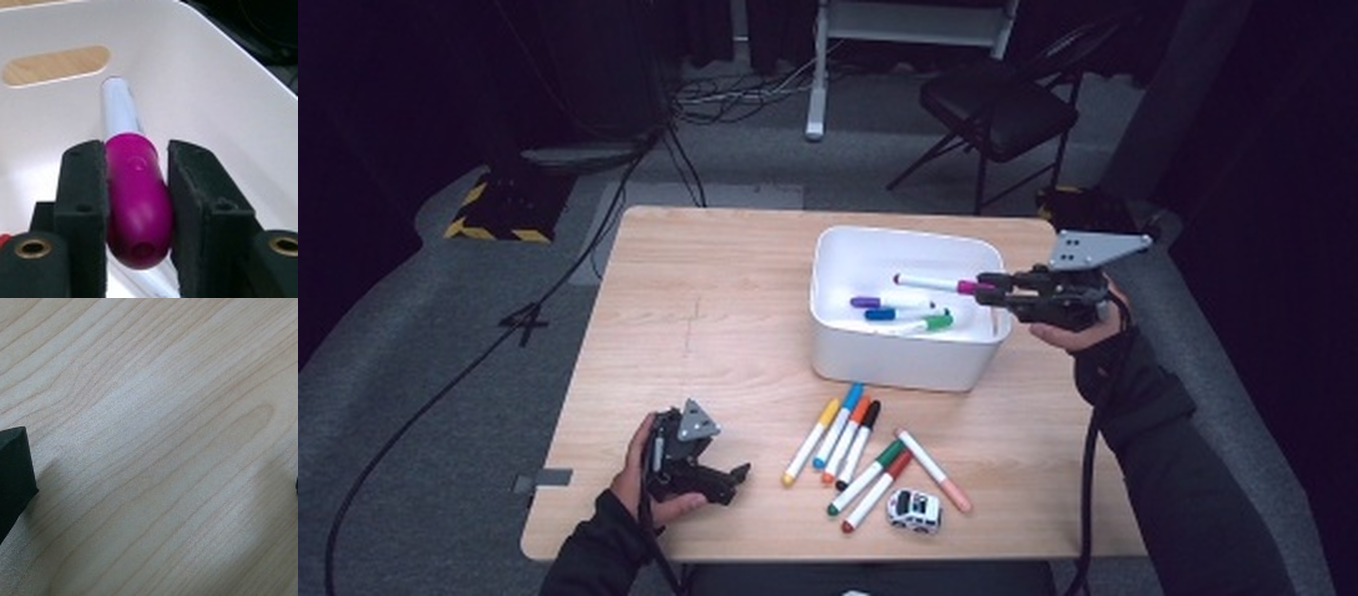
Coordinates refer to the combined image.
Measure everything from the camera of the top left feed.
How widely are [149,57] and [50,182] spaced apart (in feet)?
0.424

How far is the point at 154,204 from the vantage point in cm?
9.3

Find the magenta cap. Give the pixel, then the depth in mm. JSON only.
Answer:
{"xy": [137, 201], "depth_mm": 93}

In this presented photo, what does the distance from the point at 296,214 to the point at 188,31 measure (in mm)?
141

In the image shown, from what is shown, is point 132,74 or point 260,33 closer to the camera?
point 132,74

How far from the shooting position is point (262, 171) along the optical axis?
0.285 m

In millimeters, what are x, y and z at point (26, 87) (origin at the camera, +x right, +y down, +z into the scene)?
(-89, -45, 309)

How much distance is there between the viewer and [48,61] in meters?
0.480

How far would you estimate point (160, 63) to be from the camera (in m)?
0.334

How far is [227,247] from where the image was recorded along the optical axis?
7.6cm

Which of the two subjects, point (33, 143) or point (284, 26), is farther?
point (284, 26)

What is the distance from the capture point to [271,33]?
5.412 feet

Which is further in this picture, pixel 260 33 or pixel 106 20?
pixel 260 33

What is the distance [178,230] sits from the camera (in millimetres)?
90

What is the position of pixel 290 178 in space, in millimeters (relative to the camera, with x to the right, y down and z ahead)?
(82, 18, 266)

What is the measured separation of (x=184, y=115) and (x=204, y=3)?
4.463 feet

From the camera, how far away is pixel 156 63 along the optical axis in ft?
1.101

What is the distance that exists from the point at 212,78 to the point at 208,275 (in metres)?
0.237
